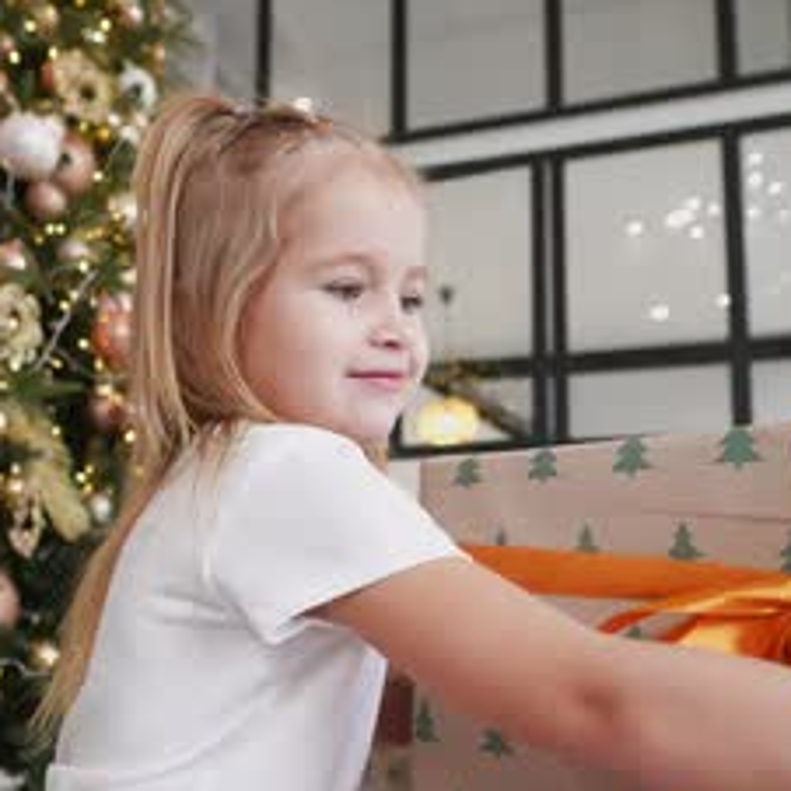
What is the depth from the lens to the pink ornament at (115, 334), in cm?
131.9
